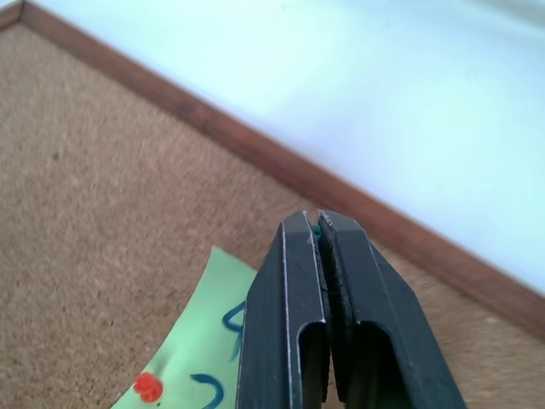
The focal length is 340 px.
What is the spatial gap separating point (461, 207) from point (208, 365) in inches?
5.58

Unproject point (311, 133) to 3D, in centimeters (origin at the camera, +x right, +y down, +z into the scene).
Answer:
(2.5, -4.0, 19.1)

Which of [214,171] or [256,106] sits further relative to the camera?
[256,106]

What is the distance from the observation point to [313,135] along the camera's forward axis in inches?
7.50

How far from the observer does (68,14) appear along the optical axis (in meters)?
0.245

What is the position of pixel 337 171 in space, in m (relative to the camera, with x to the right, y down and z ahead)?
(0.037, -0.017, 0.178)

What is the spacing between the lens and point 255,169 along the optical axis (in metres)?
0.170

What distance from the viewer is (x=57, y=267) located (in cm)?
14.2

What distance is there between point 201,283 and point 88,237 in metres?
0.056

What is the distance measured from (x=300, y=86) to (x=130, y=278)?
0.150 metres

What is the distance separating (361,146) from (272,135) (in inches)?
1.99

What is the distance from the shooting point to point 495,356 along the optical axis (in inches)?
5.05

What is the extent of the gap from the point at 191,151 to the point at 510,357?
167 mm

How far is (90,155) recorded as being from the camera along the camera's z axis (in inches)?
6.76

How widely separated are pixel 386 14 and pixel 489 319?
0.228m

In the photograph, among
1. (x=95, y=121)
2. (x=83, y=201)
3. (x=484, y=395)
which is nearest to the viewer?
(x=484, y=395)

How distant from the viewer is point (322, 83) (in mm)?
213

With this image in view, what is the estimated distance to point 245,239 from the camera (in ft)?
0.494

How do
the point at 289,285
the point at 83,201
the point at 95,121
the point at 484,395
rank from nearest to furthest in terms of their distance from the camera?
the point at 289,285 → the point at 484,395 → the point at 83,201 → the point at 95,121

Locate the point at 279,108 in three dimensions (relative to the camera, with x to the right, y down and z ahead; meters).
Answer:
(0.007, -0.057, 0.201)

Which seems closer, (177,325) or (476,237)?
(177,325)

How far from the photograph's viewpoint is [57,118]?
18.4 centimetres

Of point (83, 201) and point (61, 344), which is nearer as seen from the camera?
point (61, 344)
